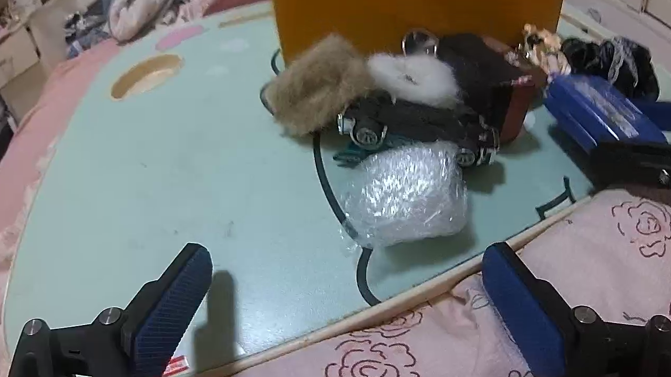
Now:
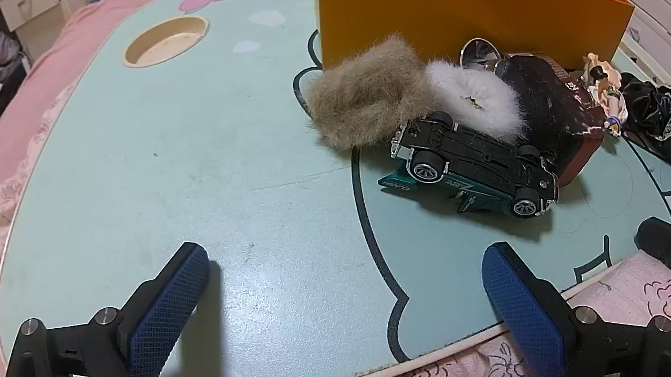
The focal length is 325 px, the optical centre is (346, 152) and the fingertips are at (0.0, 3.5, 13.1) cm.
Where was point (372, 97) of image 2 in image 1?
[317, 85]
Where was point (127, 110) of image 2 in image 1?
[117, 136]
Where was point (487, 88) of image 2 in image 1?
[423, 67]
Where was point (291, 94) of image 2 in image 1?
[259, 104]
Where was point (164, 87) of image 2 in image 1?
[148, 113]
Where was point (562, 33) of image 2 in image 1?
[499, 13]
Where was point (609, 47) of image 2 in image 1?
[548, 18]
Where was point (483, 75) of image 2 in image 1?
[420, 58]
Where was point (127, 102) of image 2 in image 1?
[116, 129]
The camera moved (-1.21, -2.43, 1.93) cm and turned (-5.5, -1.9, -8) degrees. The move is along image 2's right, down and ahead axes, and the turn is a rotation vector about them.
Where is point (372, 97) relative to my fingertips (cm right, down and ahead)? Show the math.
Match in image 1: (317, 85)
Lens distortion: small
With the camera's turn undone = (317, 85) rotated by (5.5, 1.9, 8) degrees = (339, 49)
Shift in y = 49 − 97 = -48 px
Pixels from centre = 49 − 152 = -103 px
Depth = (focal length × move down − pixels from centre × move ahead) / shift = (325 × (-2.43) − (-103) × 1.93) / (-48) = (-789.75 − (-198.79)) / (-48) = -590.96 / (-48) = 12.3 cm
Right of the camera = (x − centre x) × depth / focal length = (372 − 346) × 12.3 / 325 = 1.0 cm
Down from the camera = (y − centre y) × depth / focal length = (97 − 152) × 12.3 / 325 = -2.1 cm
From the fingertips = (right, down, depth) − fingertips = (1.0, -2.1, 12.3) − (0.0, 3.5, 13.1) = (1.0, -5.6, -0.8) cm
Between the fingers? no
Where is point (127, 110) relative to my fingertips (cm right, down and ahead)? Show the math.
Match in image 1: (117, 136)
Lens distortion: large, but it has little effect on this depth
With the camera's turn undone = (117, 136) rotated by (5.5, 1.9, 8) degrees = (136, 74)
Shift in y = 74 − 110 = -36 px
Pixels from centre = 74 − 152 = -78 px
Depth = (focal length × move down − pixels from centre × move ahead) / shift = (325 × (-2.43) − (-78) × 1.93) / (-36) = (-789.75 − (-150.54)) / (-36) = -639.21 / (-36) = 17.8 cm
Right of the camera ≈ -14.5 cm
Down from the camera ≈ -2.8 cm
From the fingertips = (right, down, depth) − fingertips = (-14.5, -2.8, 17.8) − (0.0, 3.5, 13.1) = (-14.5, -6.3, 4.7) cm
Between the fingers? no
